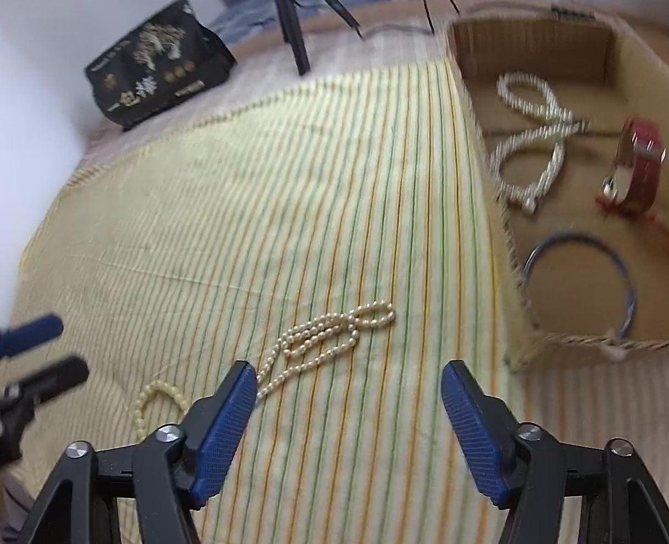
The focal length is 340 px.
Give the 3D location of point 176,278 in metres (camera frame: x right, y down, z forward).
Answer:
(-0.125, 0.005, 0.247)

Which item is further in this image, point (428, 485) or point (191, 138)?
point (191, 138)

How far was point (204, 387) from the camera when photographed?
19.5 cm

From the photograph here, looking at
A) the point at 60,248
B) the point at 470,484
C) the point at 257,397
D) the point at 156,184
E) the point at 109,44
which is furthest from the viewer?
the point at 109,44

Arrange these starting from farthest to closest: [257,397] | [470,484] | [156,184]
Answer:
[156,184], [257,397], [470,484]

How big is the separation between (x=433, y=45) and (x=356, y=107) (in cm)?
14.4

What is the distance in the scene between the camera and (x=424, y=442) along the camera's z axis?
5.64 inches

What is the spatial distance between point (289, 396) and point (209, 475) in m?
0.112

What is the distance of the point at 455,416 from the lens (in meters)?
0.094

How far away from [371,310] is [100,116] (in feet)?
2.368

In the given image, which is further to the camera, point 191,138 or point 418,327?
point 191,138

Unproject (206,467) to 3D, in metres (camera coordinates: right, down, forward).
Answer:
(-0.031, 0.046, 0.066)

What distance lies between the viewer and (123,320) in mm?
249

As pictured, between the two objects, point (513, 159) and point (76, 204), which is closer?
point (513, 159)

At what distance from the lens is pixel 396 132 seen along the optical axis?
0.796 ft

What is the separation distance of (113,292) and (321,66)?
0.330 meters

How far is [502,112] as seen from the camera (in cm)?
21.4

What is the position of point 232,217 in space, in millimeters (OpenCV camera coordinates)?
(-80, -43, 255)

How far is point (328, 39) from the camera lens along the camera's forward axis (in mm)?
382

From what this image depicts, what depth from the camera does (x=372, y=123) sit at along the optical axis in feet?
0.841

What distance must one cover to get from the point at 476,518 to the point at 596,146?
0.247 metres

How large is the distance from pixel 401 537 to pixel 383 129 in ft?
0.887

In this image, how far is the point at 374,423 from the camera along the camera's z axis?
15.6 cm
